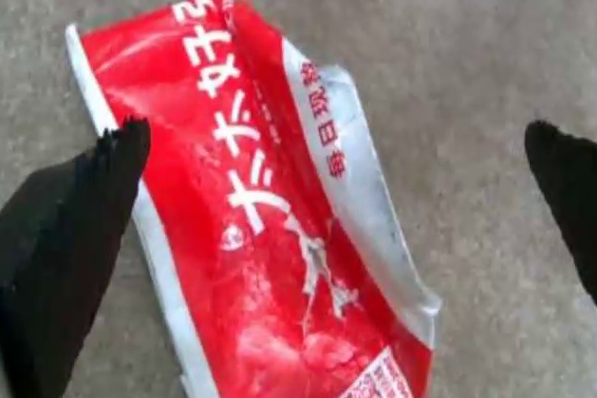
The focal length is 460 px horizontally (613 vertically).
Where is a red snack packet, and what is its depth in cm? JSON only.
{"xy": [263, 201], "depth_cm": 18.2}
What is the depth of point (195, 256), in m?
0.168
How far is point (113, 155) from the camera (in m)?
0.103
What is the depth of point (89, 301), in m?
0.092
